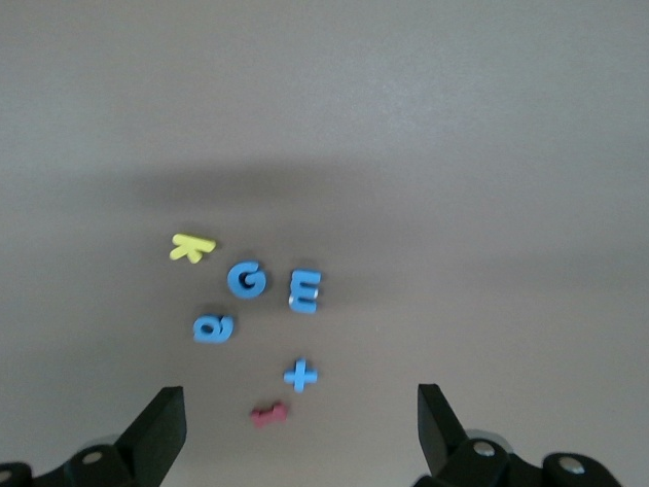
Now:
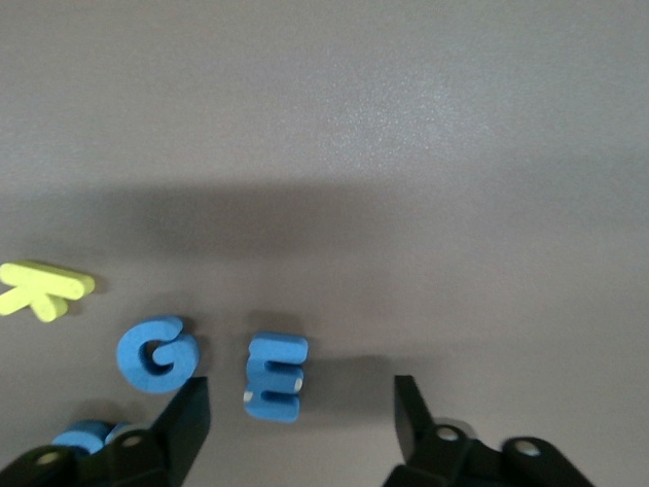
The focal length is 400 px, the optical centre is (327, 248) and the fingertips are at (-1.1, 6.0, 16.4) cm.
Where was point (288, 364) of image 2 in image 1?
[310, 284]
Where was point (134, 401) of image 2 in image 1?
[233, 303]
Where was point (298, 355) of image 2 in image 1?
[316, 280]
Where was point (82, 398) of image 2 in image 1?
[208, 302]
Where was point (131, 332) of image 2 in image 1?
[234, 268]
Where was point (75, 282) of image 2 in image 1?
[208, 243]
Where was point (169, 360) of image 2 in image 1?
[252, 282]
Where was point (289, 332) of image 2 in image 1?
[311, 268]
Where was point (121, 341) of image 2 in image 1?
[230, 272]
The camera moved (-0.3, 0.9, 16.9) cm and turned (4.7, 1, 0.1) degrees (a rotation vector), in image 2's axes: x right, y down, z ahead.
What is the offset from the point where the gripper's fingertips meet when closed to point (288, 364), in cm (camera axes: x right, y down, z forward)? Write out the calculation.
In image 1: (310, 284)
Lens distortion: small
Corrected for the turn = (310, 284) rotated by (-4.7, -1, -0.1) degrees = (303, 317)
Disparity in y = 317 - 364 = -47 px
Pixels from centre = 317 - 248 = 69 px
Depth = (focal length * move down - pixels from centre * move ahead) / disparity = (400 * 0.9 - 69 * 16.9) / (-47) = (360 - 1166.1) / (-47) = -806.1 / (-47) = 17.2 cm
Right of the camera = (x - centre x) * depth / focal length = (288 - 327) * 17.2 / 400 = -1.7 cm
Down from the camera = (y - centre y) * depth / focal length = (364 - 248) * 17.2 / 400 = 5.0 cm
From the fingertips = (right, down, depth) - fingertips = (-1.7, 5.0, 17.2) - (-1.1, 6.0, 16.4) = (-0.6, -1.0, 0.8) cm
Would the fingertips close on that exact spot? maybe
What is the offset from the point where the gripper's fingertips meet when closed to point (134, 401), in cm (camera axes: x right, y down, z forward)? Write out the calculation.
In image 1: (233, 303)
Lens distortion: small
Corrected for the turn = (233, 303) rotated by (-4.7, -1, -0.1) degrees = (224, 337)
Disparity in x = 224 - 134 = 90 px
Pixels from centre = 224 - 327 = -103 px
Depth = (focal length * move right - pixels from centre * move ahead) / disparity = (400 * (-0.3) - (-103) * 16.9) / 90 = (-120 - (-1740.7)) / 90 = 1620.7 / 90 = 18.0 cm
Right of the camera = (x - centre x) * depth / focal length = (134 - 327) * 18.0 / 400 = -8.7 cm
Down from the camera = (y - centre y) * depth / focal length = (401 - 248) * 18.0 / 400 = 6.9 cm
From the fingertips = (right, down, depth) - fingertips = (-8.7, 6.9, 18.0) - (-1.1, 6.0, 16.4) = (-7.6, 0.9, 1.6) cm
Would the fingertips close on that exact spot? no
